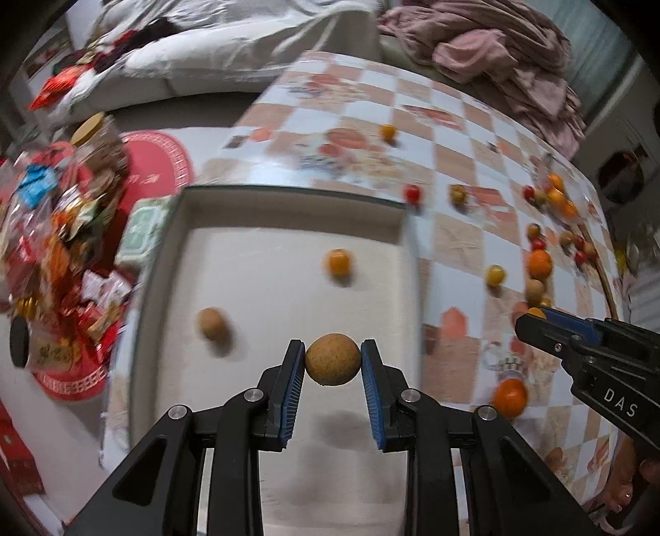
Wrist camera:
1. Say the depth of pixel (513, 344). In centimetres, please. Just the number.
21.0
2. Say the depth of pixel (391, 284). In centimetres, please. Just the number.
21.5
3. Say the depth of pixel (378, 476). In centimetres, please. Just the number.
15.7
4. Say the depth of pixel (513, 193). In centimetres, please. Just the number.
28.5
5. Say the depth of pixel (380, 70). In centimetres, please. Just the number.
35.4
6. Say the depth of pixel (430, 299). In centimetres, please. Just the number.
21.7
